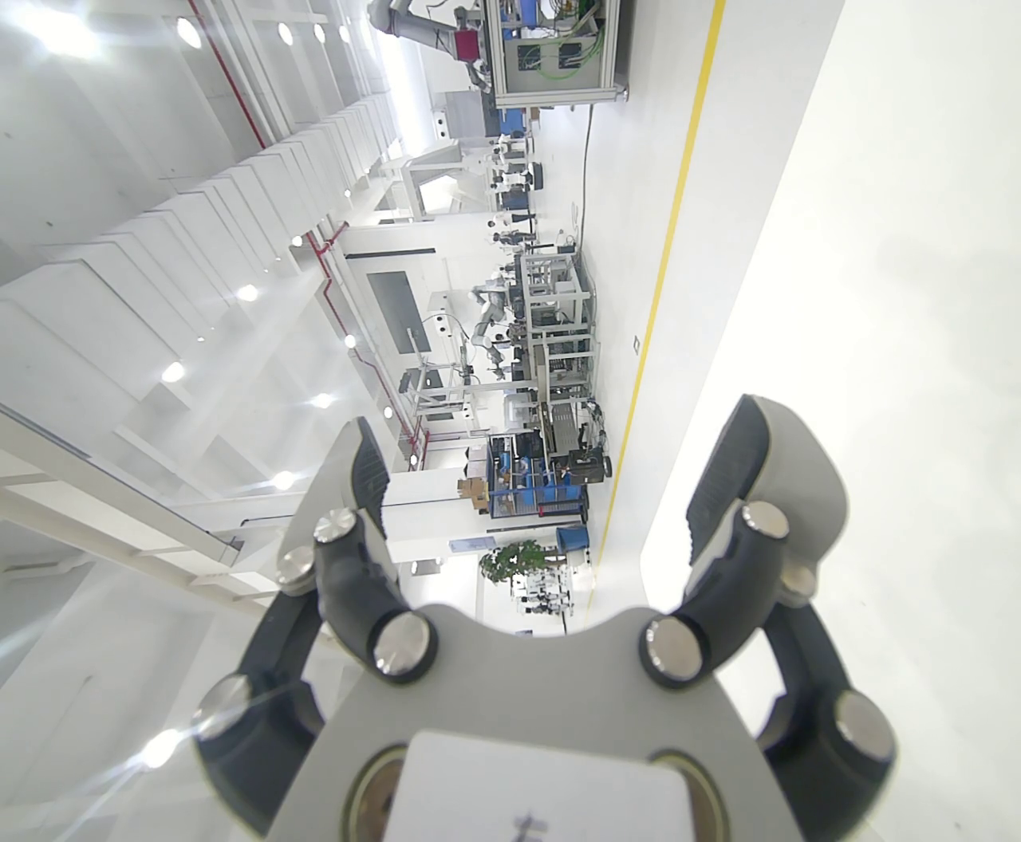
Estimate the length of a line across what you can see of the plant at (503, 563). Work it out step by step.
Actual size ~ 111.2 cm
Edge pixels: (481, 571), (544, 550)
Size in the image = sqrt((544 - 481)**2 + (571 - 550)**2) = 66 px
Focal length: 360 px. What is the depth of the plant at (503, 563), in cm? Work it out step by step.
Distance = focal length * actual size / size in the image = 360 * 111.2 / 66 = 606.5 cm
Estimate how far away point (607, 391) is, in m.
3.87
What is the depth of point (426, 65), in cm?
555.5
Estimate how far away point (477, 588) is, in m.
6.95
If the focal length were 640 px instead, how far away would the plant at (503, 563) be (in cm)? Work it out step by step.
Distance = focal length * actual size / size in the image = 640 * 111.2 / 66 = 1078.3 cm
